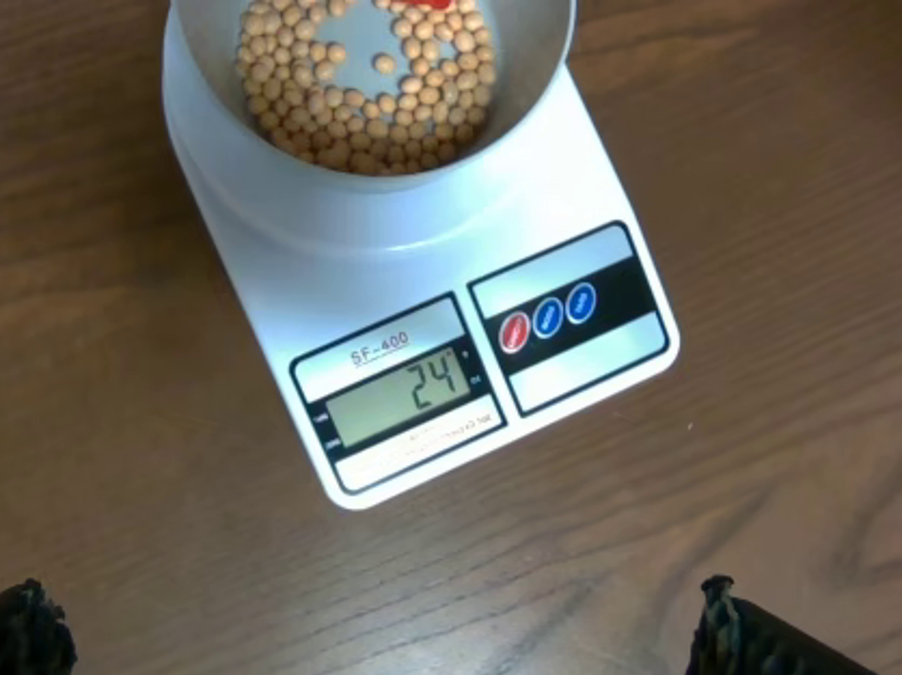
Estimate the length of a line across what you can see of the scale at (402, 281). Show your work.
True size ≈ 15.2 cm
Edge pixels: (225, 268), (603, 148)
Size in the image = sqrt((603 - 225)^2 + (268 - 148)^2) = 397 px
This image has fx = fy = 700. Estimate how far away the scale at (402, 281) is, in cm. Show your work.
Depth = focal length * true size / size in the image = 700 * 15.2 / 397 = 26.8 cm
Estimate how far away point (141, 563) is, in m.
0.268
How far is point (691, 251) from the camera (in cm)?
29.5
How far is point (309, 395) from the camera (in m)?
0.257
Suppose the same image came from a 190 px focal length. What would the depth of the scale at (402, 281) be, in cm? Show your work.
Depth = focal length * true size / size in the image = 190 * 15.2 / 397 = 7.3 cm
